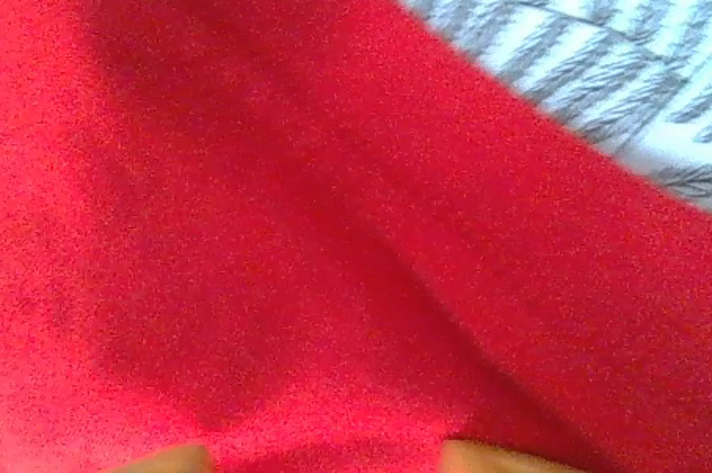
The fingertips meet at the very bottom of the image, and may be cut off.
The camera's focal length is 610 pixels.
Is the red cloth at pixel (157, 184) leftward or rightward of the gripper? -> Left
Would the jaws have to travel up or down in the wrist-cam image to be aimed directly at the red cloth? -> Up
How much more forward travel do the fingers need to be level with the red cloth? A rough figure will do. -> About 23 mm
